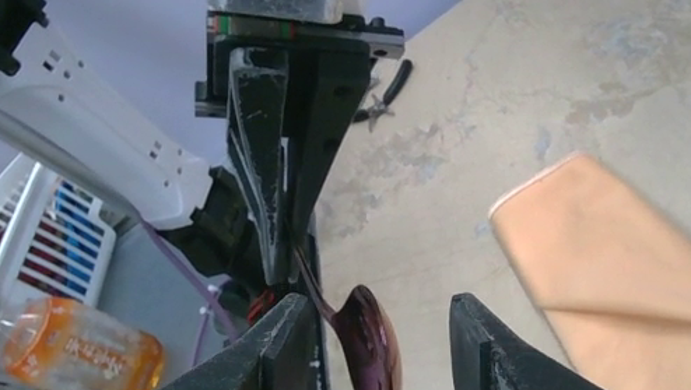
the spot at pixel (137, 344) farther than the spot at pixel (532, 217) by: 23.8 cm
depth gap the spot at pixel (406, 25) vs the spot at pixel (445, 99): 14.2 cm
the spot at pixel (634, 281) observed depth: 36.4 cm
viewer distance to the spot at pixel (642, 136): 45.7 cm
